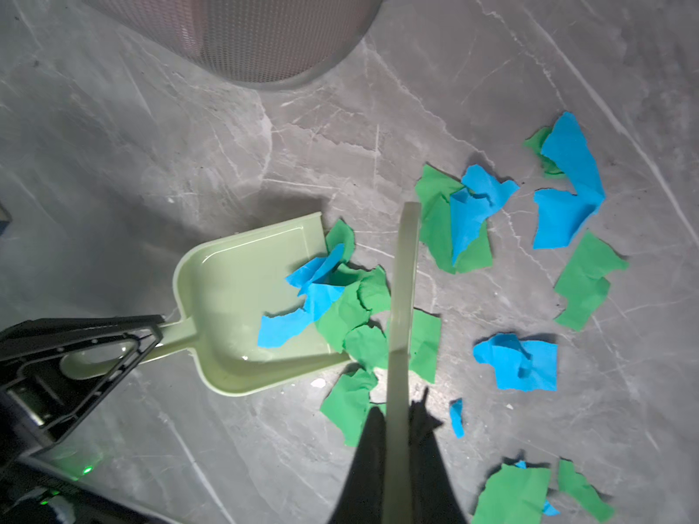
Input: Guess how far the point at column 179, row 298 is from the lens. Reply in plain English.
Output: The camera's distance to the point at column 179, row 298 comes out to 24.0 centimeters.
Input: Let me know the depth of the point at column 77, row 265. Reply in plain English.
Output: The camera sees the point at column 77, row 265 at a depth of 33.5 centimeters.
Input: In this image, is the point at column 188, row 339 over 16 centimeters away from the camera? (yes/no)
Output: yes
